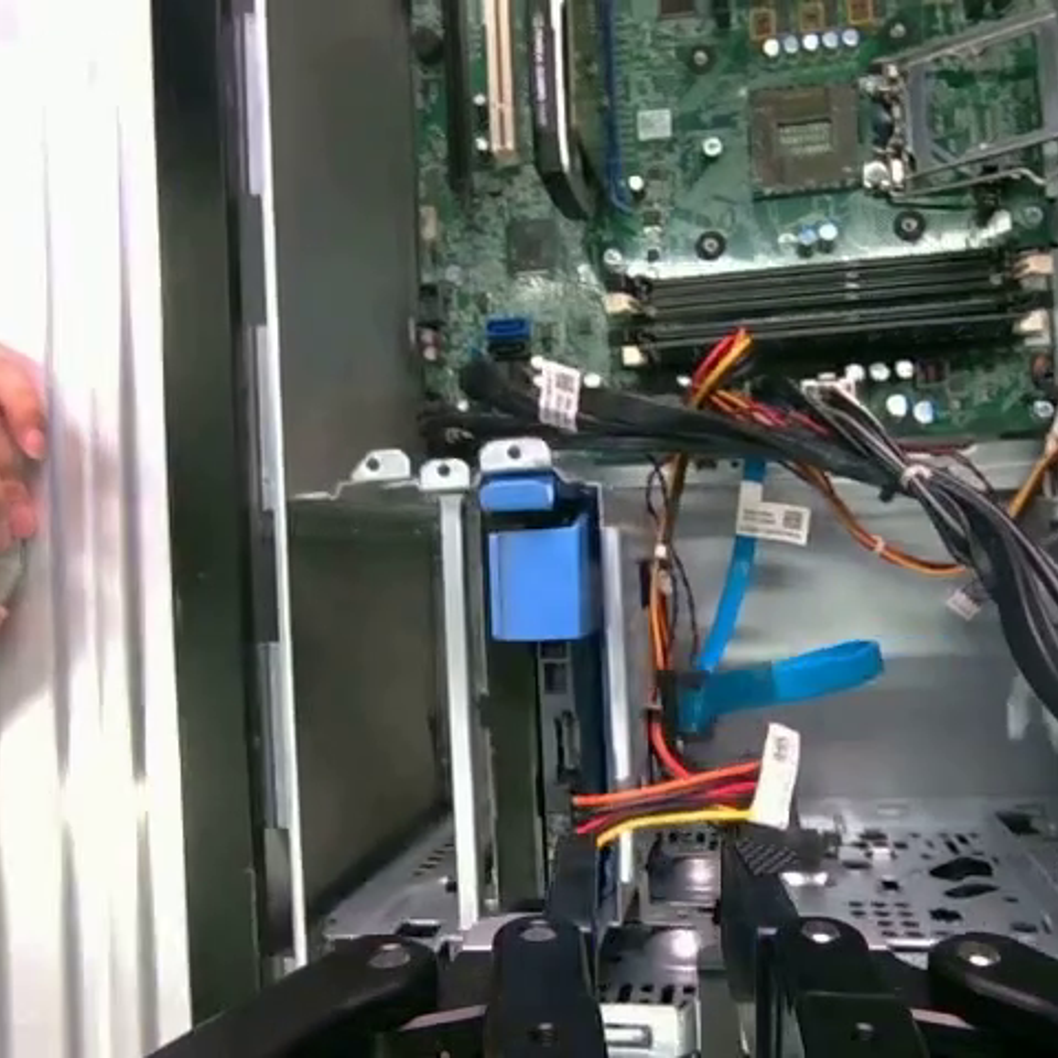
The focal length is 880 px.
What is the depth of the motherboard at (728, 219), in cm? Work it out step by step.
True span ≈ 24.4 cm
Edge pixels: (419, 219), (1052, 219)
Apparent span = 1052 - 419 = 633 px
Distance = focal length * true span / apparent span = 880 * 24.4 / 633 = 33.9 cm
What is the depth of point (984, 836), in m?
0.323
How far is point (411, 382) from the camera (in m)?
0.341
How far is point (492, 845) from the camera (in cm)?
21.6
